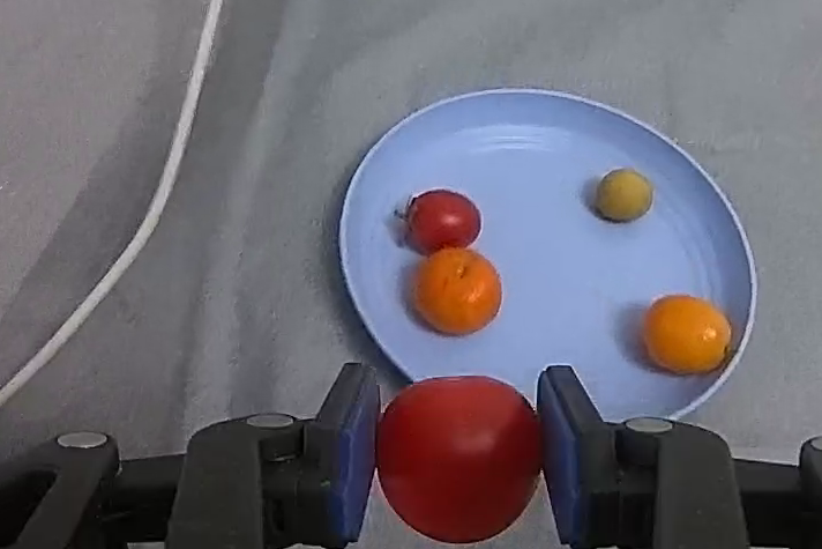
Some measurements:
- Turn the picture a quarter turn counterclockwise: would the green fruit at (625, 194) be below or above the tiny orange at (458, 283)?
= above
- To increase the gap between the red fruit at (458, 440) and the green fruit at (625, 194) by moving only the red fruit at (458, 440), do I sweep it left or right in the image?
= left
